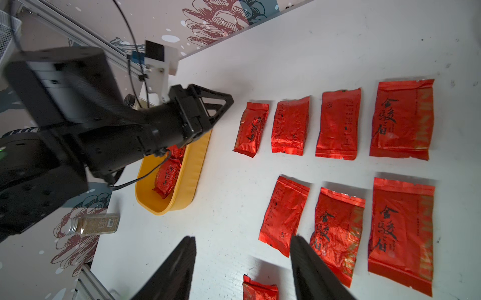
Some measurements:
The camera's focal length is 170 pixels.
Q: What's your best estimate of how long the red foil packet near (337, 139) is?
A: 10.5 cm.
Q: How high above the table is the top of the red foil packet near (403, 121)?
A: 2.3 cm.
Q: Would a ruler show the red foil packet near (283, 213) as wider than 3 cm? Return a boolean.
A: True
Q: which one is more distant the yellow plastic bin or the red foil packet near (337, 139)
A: The yellow plastic bin.
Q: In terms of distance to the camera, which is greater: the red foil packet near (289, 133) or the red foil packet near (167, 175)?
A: The red foil packet near (167, 175).
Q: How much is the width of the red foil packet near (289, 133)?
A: 5.6 cm.
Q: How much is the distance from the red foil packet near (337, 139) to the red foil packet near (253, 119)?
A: 15.2 cm.
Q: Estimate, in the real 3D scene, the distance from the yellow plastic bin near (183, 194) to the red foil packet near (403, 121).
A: 38.1 cm.
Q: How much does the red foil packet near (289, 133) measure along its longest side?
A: 9.0 cm.
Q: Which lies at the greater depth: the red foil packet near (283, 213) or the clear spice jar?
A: The clear spice jar.
